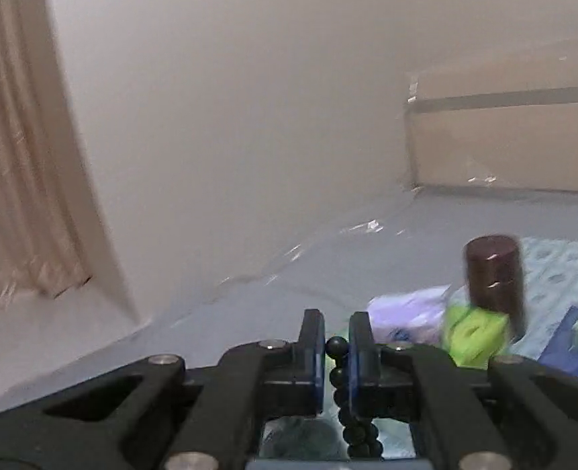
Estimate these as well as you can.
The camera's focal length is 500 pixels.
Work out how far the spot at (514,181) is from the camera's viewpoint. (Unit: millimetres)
around 1589 millimetres
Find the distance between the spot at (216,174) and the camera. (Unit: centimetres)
around 146.3 centimetres
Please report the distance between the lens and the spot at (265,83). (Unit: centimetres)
around 152.8 centimetres
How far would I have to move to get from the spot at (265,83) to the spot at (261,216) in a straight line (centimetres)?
around 42.0 centimetres
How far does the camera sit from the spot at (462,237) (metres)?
around 1.362 metres
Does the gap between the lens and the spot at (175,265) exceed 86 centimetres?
yes
